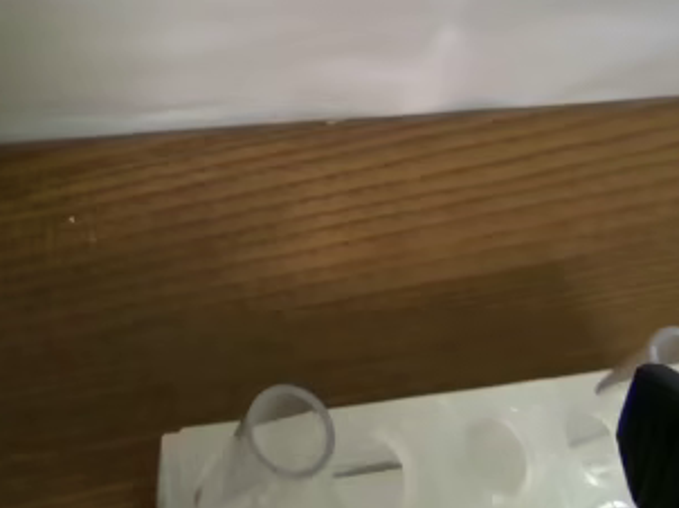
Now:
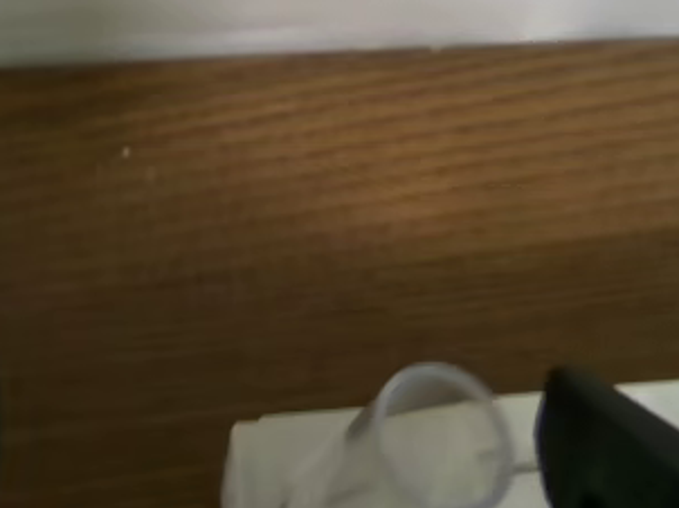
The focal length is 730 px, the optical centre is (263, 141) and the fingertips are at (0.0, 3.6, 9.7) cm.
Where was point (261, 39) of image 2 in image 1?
[185, 117]
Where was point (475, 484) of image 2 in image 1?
[311, 459]
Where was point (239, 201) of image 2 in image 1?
[169, 258]
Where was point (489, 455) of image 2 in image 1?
[321, 443]
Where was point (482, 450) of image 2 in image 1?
[318, 441]
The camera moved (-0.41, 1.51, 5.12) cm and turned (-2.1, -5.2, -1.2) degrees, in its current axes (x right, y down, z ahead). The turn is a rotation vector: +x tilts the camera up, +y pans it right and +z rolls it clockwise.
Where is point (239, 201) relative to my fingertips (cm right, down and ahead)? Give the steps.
Match in image 1: (169, 258)
Lens distortion: small
Corrected for the turn = (169, 258) rotated by (2.1, 5.2, 1.2) degrees = (234, 229)
Shift in y = 229 - 201 = 28 px
Pixels from centre = 229 - 141 = 88 px
Depth = (focal length * move down - pixels from centre * move ahead) / shift = (730 * 1.51 - 88 * 5.12) / 28 = (1102.3 - 450.56) / 28 = 651.74 / 28 = 23.3 cm
Right of the camera = (x - centre x) * depth / focal length = (239 - 263) * 23.3 / 730 = -0.8 cm
Down from the camera = (y - centre y) * depth / focal length = (201 - 141) * 23.3 / 730 = 1.9 cm
Offset = (right, down, depth) - fingertips = (-0.8, 1.9, 23.3) - (0.0, 3.6, 9.7) = (-0.8, -1.7, 13.6) cm
Between the fingers? no
